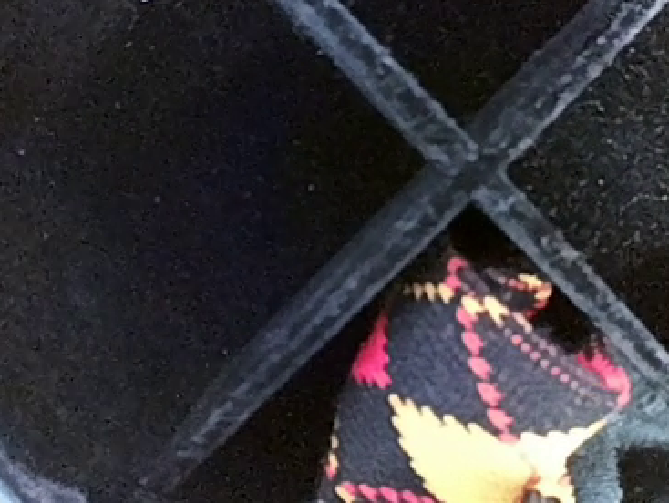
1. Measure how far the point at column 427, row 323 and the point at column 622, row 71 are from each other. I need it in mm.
82
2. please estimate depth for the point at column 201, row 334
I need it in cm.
15.3
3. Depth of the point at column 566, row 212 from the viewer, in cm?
13.4
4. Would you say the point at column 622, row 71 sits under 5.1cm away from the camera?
no
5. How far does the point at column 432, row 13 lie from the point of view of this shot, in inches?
5.0
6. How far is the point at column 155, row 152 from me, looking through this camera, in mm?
144
